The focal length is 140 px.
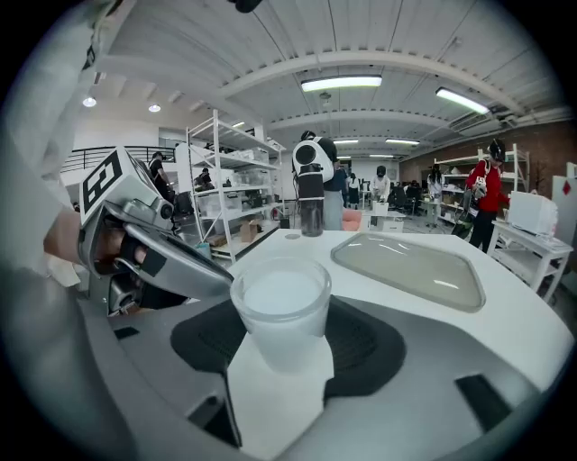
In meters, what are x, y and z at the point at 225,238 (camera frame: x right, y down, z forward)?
(-0.987, 0.160, 2.095)

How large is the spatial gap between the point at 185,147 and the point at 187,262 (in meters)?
8.50

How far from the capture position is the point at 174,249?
0.297 ft

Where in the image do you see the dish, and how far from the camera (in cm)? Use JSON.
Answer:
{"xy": [410, 267], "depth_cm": 24.5}

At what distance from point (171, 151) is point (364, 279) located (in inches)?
364.87

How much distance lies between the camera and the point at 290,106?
8.574ft

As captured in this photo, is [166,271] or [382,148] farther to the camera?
[382,148]

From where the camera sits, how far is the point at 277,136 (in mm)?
4253

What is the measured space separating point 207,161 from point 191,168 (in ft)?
1.32

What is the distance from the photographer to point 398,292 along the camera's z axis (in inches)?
7.62

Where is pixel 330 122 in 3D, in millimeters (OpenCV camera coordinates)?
(1204, -2941, 3103)

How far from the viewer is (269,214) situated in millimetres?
3700

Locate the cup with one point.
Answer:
[281,306]

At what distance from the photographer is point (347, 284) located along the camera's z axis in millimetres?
240

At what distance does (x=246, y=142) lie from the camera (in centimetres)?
218.9

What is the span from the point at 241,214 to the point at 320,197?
171.1 centimetres

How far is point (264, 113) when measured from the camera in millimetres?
2847

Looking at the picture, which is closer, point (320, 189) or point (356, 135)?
point (320, 189)

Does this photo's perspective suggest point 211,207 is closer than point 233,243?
Yes
